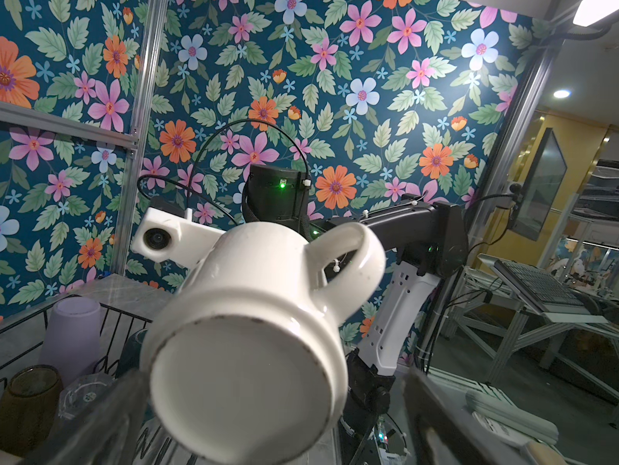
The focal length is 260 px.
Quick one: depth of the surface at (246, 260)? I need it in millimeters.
That's 111 millimeters.
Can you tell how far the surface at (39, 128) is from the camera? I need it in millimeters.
The depth is 439 millimeters.
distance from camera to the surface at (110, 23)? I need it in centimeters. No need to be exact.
The surface at (110, 23) sits about 57 centimeters away.
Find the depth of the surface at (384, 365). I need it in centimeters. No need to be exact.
Maybe 48 centimeters.
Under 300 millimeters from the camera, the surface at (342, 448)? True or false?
False
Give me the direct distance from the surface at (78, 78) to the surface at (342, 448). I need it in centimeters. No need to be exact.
The distance is about 91 centimeters.
